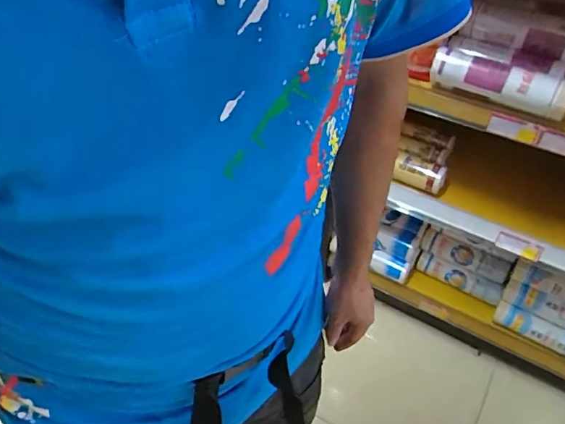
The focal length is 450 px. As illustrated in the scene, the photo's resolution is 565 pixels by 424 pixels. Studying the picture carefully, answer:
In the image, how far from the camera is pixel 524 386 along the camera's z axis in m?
1.32

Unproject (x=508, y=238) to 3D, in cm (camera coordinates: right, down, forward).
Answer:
(50.2, 5.9, 96.2)

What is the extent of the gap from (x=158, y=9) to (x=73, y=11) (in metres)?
0.03

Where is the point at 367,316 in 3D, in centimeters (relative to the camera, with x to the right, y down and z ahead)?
(10.6, 13.0, 54.7)

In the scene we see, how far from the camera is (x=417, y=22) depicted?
0.33 metres

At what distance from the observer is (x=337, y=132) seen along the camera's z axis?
303 millimetres

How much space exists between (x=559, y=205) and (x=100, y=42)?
116.5 cm

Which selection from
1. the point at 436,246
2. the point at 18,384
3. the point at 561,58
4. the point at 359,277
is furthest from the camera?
the point at 436,246

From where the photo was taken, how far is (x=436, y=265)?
1.29 m

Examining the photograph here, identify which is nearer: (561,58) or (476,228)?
(561,58)

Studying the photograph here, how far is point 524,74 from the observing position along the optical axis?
0.75 metres

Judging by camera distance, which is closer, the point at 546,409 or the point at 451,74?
the point at 451,74

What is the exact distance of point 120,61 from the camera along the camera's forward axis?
185 millimetres

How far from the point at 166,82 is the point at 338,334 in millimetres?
459

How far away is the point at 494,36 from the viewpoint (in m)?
0.84

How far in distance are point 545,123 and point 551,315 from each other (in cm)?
62.5

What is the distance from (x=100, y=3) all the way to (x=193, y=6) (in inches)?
1.40

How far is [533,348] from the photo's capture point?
116.1 centimetres

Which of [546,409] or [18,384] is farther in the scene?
[546,409]

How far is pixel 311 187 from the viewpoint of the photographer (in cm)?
29.6

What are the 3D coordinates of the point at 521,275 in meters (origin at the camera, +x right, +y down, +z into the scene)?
(0.627, 0.166, 1.132)

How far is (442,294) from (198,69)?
1.26 meters

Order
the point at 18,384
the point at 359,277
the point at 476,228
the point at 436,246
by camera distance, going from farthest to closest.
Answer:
the point at 436,246 → the point at 476,228 → the point at 359,277 → the point at 18,384
